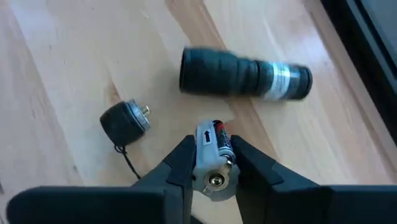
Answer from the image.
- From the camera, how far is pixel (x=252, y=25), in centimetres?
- 17.3 centimetres
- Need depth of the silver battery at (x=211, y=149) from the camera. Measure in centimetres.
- 8.9 centimetres
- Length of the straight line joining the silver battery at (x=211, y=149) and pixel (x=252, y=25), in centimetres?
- 13.0 centimetres
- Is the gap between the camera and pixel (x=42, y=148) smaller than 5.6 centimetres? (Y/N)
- N
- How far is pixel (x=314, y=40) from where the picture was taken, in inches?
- 7.0 inches
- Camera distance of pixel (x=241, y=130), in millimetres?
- 159 millimetres
